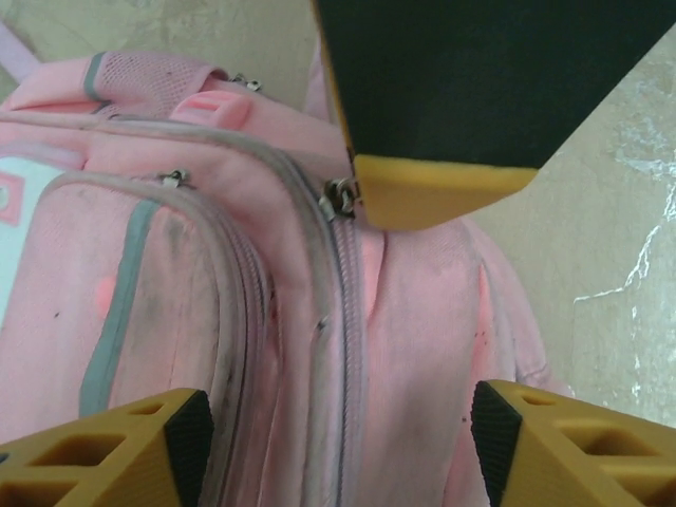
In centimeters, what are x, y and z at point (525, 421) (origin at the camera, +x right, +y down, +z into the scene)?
(3.3, 2.9, 7.0)

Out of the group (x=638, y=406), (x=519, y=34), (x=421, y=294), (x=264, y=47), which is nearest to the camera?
(x=519, y=34)

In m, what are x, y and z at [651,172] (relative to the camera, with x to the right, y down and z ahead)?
(0.166, -0.042, 0.215)

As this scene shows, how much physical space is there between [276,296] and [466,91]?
0.09 metres

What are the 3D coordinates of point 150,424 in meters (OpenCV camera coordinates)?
(-0.033, 0.030, 0.073)

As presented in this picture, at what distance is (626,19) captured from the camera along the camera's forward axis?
52 mm

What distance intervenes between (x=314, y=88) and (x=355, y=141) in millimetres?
221

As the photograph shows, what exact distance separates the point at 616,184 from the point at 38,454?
259mm

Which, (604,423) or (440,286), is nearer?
(604,423)

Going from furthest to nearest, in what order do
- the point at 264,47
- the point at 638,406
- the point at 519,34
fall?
the point at 264,47 → the point at 638,406 → the point at 519,34

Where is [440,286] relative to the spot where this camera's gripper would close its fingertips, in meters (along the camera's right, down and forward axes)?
(0.033, -0.024, 0.044)

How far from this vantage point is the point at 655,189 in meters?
0.21

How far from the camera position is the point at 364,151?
72 millimetres

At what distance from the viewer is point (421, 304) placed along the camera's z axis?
136 mm

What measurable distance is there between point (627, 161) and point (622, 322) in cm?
8.6

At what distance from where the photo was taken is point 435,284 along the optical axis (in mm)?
137

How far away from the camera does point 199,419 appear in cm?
8.8

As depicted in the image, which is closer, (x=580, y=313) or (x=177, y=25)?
(x=580, y=313)

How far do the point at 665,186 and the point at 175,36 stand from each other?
0.35 metres

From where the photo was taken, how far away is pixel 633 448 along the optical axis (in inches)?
2.53

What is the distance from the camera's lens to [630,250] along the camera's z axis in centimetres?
21.0

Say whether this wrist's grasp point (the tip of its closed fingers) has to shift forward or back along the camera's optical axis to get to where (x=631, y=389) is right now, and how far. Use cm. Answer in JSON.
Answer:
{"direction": "forward", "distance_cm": 10.4}

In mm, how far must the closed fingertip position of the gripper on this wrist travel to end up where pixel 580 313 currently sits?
170

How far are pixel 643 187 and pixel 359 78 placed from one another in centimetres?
22.0

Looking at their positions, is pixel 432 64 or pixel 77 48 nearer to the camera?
pixel 432 64

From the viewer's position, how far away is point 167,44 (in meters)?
0.33

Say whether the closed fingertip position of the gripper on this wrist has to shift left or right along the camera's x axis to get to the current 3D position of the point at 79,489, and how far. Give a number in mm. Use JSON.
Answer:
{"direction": "left", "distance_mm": 37}
